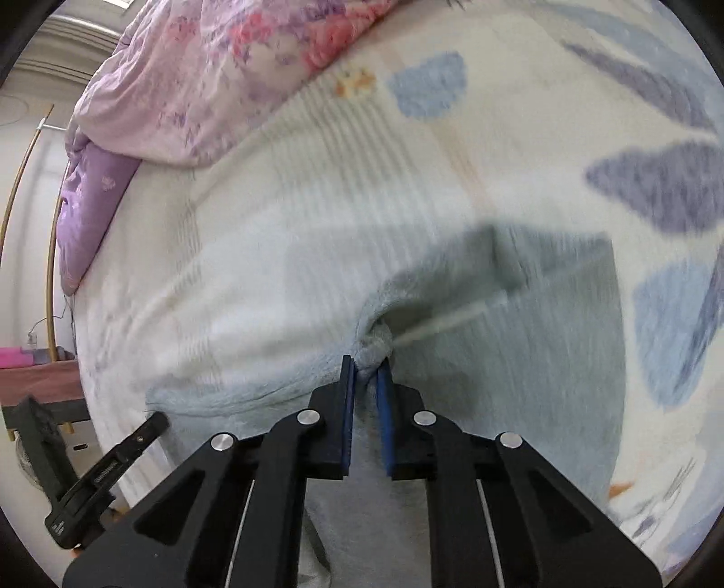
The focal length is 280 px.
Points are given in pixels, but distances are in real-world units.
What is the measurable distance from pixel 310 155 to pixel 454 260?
0.442ft

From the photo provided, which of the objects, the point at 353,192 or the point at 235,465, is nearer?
the point at 235,465

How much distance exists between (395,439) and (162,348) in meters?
0.33

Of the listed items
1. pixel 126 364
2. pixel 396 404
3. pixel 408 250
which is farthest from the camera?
pixel 126 364

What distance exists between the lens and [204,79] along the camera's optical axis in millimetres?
178

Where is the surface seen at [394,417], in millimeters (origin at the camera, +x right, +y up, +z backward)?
(10, -37, -81)

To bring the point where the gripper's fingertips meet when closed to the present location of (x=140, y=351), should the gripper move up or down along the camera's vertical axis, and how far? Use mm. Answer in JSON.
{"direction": "down", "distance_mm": 49}

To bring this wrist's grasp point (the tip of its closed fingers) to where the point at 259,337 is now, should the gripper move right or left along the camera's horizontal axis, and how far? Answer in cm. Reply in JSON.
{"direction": "left", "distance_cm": 7.7}

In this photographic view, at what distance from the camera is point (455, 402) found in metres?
0.13

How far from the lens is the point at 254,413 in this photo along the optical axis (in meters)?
0.19

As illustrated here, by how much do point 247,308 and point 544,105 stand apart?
0.851 ft

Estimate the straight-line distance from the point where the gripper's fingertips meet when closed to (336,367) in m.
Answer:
0.04

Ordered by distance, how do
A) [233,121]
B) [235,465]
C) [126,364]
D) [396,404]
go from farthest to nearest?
[126,364] > [233,121] > [396,404] > [235,465]

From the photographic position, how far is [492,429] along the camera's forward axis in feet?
0.40

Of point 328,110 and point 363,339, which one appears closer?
point 363,339

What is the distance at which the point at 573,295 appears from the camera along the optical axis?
11.0cm

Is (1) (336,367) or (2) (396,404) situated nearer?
(2) (396,404)

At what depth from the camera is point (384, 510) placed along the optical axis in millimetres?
145

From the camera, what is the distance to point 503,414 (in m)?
0.12

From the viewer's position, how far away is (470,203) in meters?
0.14

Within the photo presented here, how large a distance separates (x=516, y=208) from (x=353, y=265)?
102 mm

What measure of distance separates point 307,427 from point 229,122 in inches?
9.82

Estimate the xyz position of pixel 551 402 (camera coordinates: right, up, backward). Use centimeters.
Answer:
(9.7, -5.4, -11.0)

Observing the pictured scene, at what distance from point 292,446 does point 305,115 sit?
23.2cm

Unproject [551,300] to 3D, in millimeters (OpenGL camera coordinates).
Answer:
(94, -2, -115)

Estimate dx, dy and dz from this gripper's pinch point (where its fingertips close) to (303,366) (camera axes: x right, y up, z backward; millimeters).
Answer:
(-39, -10, -50)

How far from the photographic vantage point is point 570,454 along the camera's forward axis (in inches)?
4.00
